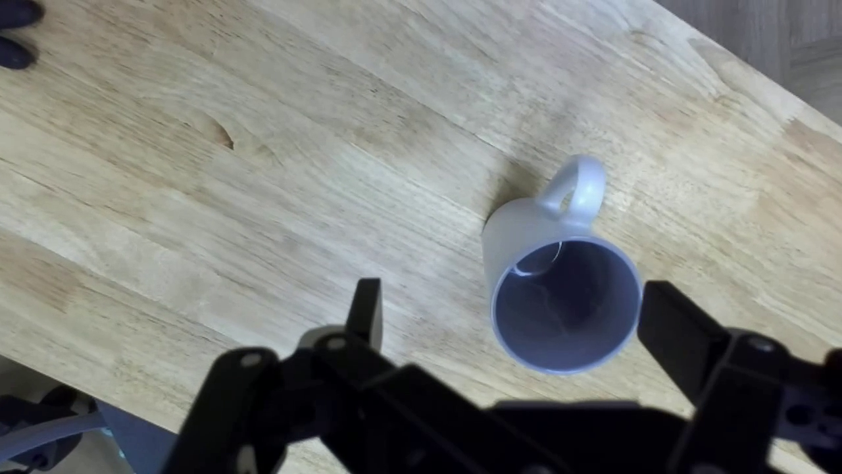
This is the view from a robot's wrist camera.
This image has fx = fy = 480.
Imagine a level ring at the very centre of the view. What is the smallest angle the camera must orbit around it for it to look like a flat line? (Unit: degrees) 72°
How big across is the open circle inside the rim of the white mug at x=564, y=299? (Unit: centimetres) 7.8 centimeters
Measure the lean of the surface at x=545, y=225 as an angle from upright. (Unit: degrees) 4°
